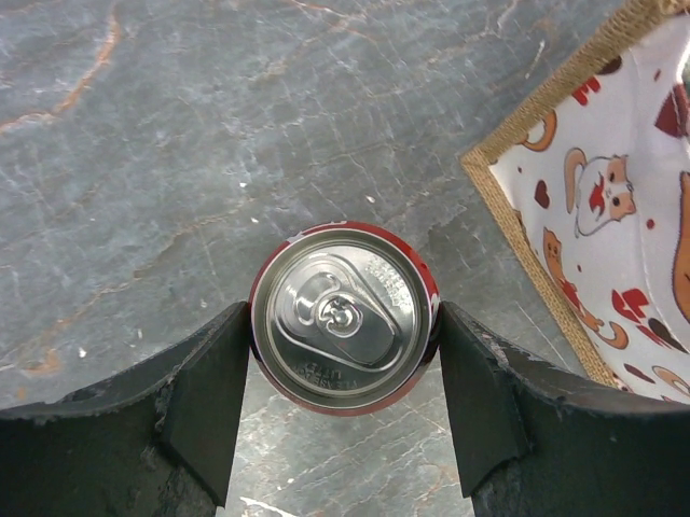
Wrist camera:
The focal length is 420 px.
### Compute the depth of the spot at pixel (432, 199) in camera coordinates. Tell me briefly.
Maybe 0.266 m.

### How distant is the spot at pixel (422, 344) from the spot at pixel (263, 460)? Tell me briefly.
Best guess: 0.154 m.

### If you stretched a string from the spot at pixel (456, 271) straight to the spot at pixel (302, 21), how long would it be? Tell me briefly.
Somewhere around 0.197 m.

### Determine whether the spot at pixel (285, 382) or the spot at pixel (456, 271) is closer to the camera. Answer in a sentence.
It looks like the spot at pixel (285, 382) is nearer.

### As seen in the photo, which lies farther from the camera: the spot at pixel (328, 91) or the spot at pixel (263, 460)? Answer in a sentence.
I think the spot at pixel (328, 91).

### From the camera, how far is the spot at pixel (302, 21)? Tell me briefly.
0.283 m or so.

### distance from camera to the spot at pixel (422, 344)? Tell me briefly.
0.126 m, roughly.

